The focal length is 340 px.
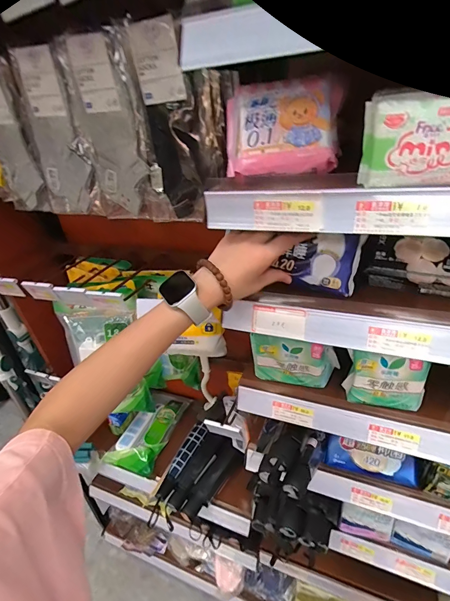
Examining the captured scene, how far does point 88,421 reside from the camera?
360mm

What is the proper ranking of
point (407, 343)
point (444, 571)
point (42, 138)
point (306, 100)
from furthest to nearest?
point (444, 571)
point (42, 138)
point (407, 343)
point (306, 100)

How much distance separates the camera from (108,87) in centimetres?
46.1

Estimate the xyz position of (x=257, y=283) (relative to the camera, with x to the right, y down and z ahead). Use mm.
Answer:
(40, -21, 421)

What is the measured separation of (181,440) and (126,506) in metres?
0.42

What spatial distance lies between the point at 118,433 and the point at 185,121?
93.1cm

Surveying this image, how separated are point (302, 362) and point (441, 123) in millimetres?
344

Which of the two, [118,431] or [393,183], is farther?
[118,431]

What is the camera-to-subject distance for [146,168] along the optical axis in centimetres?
52.9

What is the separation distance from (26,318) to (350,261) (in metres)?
0.89

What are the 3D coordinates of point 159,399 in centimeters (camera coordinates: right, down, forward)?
(-23.2, 35.0, 119.9)

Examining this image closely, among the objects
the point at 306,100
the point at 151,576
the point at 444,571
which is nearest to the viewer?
the point at 306,100

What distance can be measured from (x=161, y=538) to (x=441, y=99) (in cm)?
147.2

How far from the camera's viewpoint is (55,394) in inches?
13.98

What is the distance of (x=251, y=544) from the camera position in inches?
38.21

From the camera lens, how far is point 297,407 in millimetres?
536

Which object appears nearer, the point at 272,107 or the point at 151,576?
the point at 272,107

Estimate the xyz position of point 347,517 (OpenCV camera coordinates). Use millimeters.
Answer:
(243, 428, 674)

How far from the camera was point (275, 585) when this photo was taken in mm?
1045

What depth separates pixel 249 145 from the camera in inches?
14.31

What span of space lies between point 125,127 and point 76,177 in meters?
0.13

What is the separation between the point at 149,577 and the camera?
131.3 cm

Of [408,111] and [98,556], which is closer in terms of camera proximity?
[408,111]
